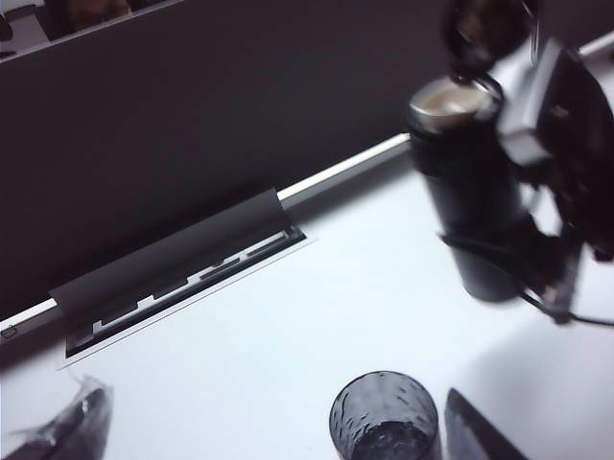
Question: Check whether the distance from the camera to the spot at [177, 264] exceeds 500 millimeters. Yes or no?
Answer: Yes

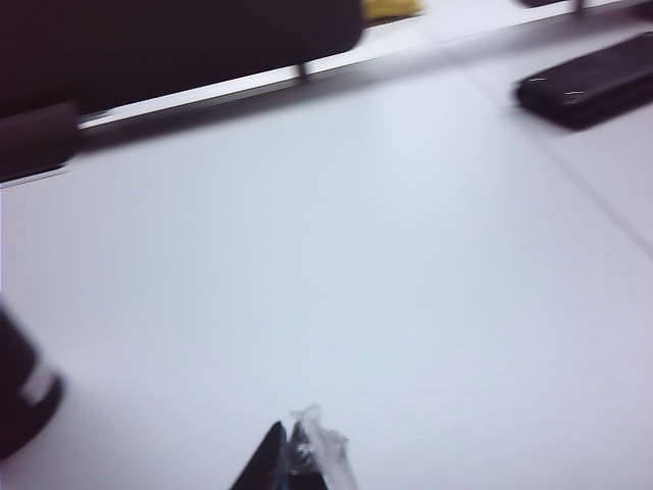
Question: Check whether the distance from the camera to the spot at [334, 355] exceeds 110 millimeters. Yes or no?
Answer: Yes

